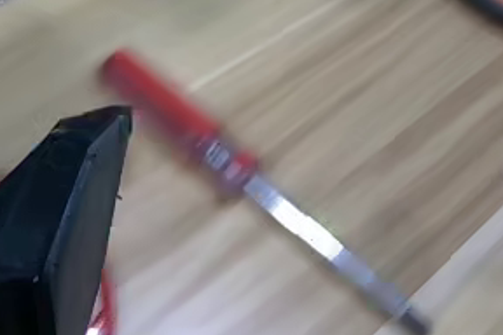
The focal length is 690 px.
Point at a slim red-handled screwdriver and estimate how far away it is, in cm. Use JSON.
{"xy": [184, 124], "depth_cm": 29.0}
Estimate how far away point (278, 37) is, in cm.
35.6
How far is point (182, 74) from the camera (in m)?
0.338
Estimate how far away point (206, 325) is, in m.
0.265
